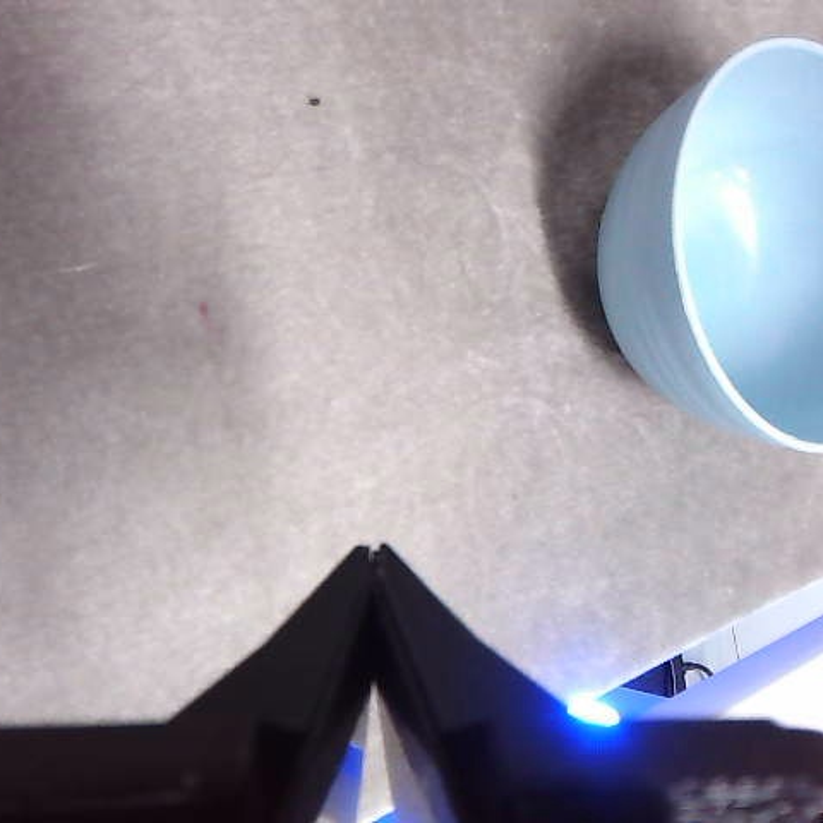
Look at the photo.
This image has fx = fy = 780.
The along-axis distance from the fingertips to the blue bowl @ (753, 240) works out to 17 cm.
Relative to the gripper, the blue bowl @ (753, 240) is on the right.
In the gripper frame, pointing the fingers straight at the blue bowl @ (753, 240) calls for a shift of 14 cm right and 3 cm up.
